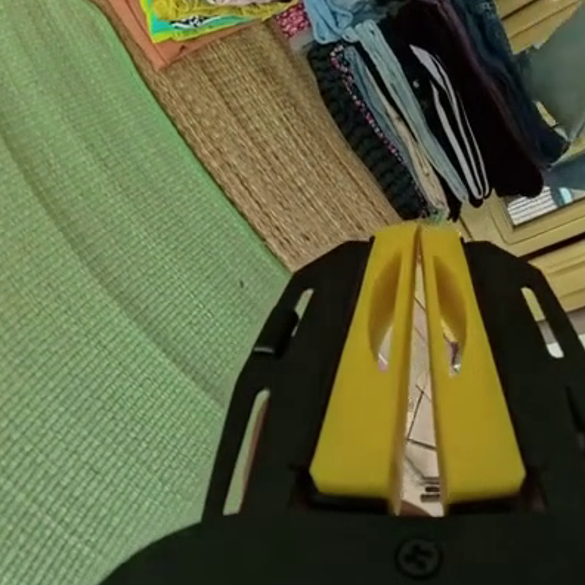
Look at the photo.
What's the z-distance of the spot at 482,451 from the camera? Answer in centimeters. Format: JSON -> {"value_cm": 6.4}
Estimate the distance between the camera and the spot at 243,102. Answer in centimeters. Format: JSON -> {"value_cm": 70.0}
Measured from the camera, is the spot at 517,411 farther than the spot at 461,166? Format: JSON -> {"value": false}
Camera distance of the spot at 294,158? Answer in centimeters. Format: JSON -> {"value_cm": 75.5}
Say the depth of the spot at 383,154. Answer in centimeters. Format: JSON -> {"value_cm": 85.6}
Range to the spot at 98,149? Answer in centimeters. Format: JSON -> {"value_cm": 51.4}
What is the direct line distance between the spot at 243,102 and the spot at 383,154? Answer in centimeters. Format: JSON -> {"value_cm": 33.0}
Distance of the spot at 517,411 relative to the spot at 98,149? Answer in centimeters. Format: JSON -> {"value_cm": 57.6}
